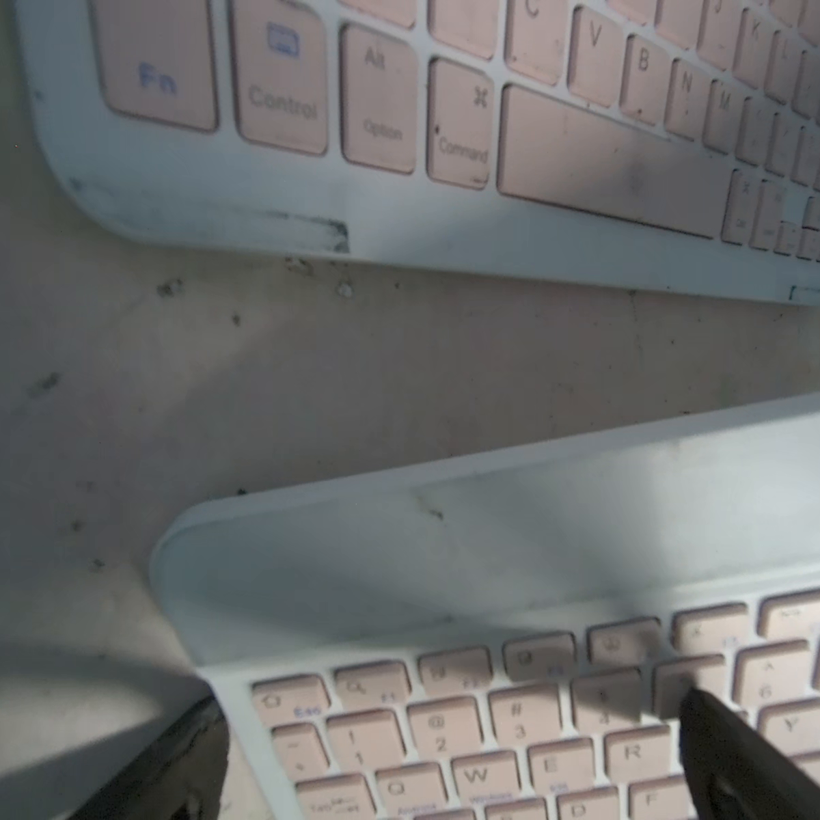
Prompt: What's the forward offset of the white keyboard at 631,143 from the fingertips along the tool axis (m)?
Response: 0.065

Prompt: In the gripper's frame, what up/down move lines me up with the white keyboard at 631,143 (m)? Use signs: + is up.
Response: 0.097

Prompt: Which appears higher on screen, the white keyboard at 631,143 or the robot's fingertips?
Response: the white keyboard at 631,143

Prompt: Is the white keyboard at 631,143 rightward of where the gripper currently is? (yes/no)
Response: yes

